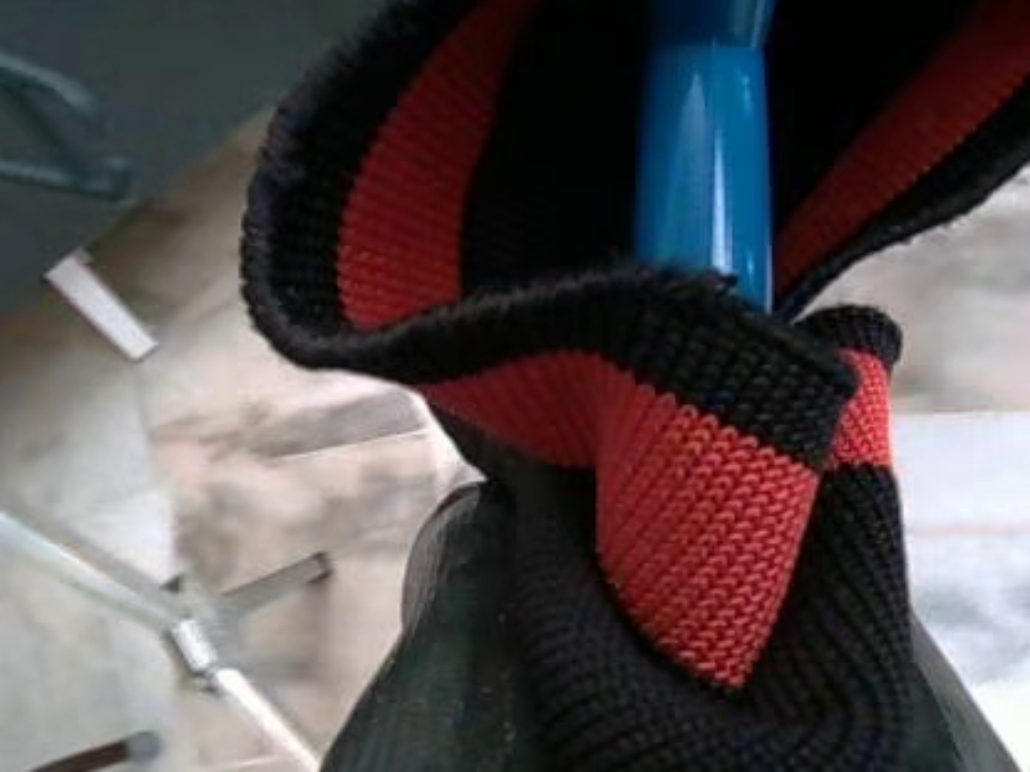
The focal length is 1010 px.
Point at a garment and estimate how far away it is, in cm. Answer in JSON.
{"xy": [730, 701], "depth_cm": 5.7}
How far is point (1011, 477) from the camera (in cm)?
85.2
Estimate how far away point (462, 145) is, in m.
0.07
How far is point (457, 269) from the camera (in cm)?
7.5
